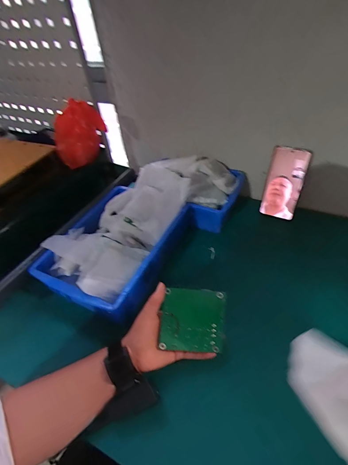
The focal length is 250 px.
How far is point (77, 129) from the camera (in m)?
0.591
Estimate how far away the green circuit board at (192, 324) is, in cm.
37.9
